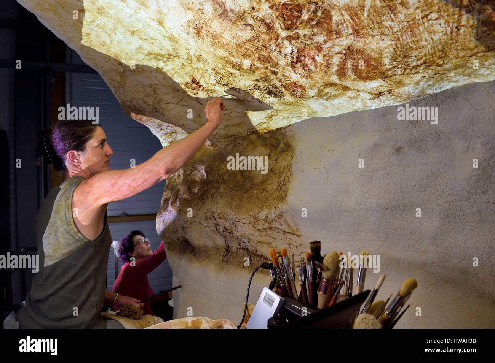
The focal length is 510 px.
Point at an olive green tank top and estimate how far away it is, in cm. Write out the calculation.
Location: (66, 268)
Edge pixels: (64, 327), (67, 179)
Size in the image = sqrt((67 - 64)**2 + (327 - 179)**2) = 148 px
True size ~ 54.3 cm
Depth = focal length * true size / size in the image = 510 * 54.3 / 148 = 187.1 cm
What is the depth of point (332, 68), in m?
1.964
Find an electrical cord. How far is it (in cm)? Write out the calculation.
Location: (249, 285)
Edge pixels: (237, 328), (267, 262)
Size in the image = sqrt((267 - 237)**2 + (328 - 262)**2) = 72 px
True size ~ 25.8 cm
Depth = focal length * true size / size in the image = 510 * 25.8 / 72 = 182.8 cm
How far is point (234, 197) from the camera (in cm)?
262.7
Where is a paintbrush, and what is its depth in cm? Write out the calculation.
Location: (328, 279)
Edge pixels: (321, 308), (334, 251)
Size in the image = sqrt((334 - 321)**2 + (308 - 251)**2) = 58 px
True size ~ 18.3 cm
Depth = focal length * true size / size in the image = 510 * 18.3 / 58 = 160.9 cm
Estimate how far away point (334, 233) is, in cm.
222.3
